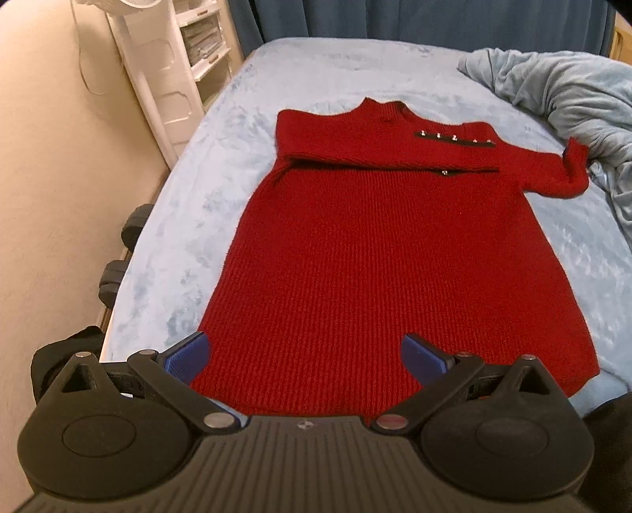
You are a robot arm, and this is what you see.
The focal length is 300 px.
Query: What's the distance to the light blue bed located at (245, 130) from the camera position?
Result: Approximately 57.5 cm.
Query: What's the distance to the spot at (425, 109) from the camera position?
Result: Approximately 62.0 cm.
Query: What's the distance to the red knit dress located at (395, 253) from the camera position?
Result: Approximately 37.2 cm.
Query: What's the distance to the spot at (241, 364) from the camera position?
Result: Approximately 29.2 cm.
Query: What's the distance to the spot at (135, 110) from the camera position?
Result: Approximately 86.9 cm.
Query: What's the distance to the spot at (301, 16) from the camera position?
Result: Approximately 96.5 cm.
